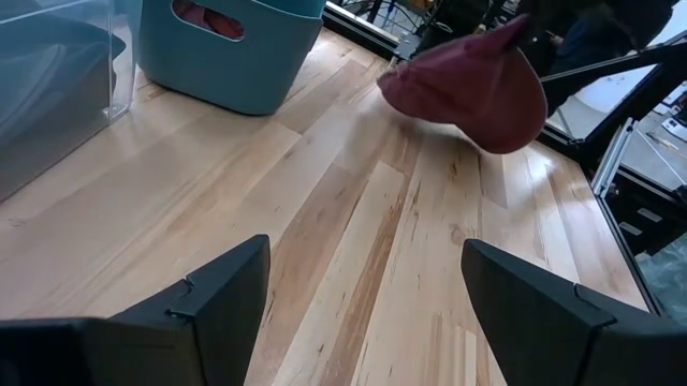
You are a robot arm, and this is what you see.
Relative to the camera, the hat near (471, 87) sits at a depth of 42.5 cm.
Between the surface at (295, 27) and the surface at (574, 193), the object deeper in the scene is the surface at (574, 193).
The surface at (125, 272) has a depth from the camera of 21.4 cm.
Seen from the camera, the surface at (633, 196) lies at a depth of 69.9 cm.
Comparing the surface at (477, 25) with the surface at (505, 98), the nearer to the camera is the surface at (505, 98).
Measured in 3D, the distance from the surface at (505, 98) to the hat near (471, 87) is 5.0 cm.
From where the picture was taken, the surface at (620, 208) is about 71.4 cm away.
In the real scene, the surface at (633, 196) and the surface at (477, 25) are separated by 47.6 cm, point to point.
